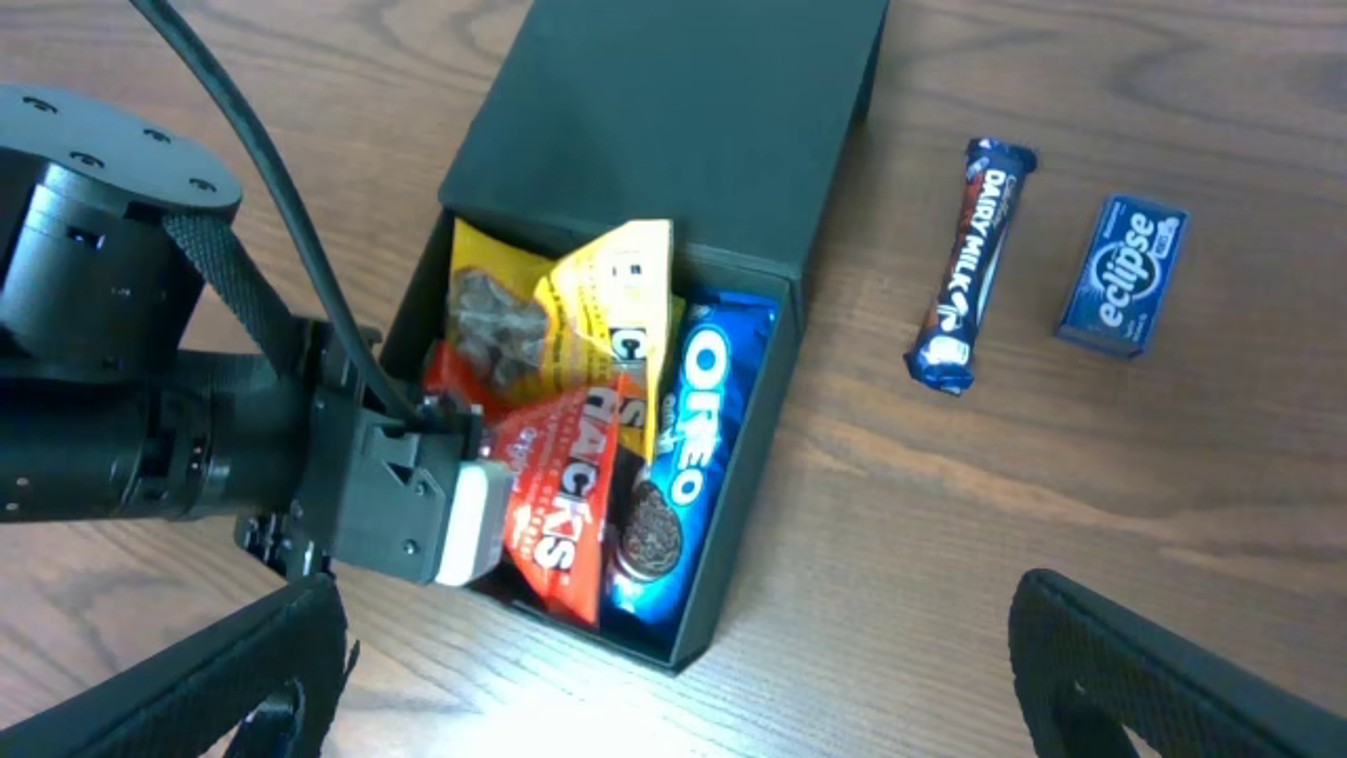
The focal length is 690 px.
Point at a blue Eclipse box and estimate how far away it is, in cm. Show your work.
Position in the image: (1116, 302)
Edges: (1098, 348), (1150, 203)
Span in pixels = sqrt((1150 - 1098)**2 + (348 - 203)**2) = 154 px
True span ~ 7.9 cm
Distance from the camera = focal length * true span / span in pixels = 690 * 7.9 / 154 = 35.4 cm
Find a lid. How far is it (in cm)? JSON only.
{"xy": [670, 106], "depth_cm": 35.4}
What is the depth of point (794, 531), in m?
0.36
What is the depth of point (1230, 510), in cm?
32.1
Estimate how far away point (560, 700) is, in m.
0.36
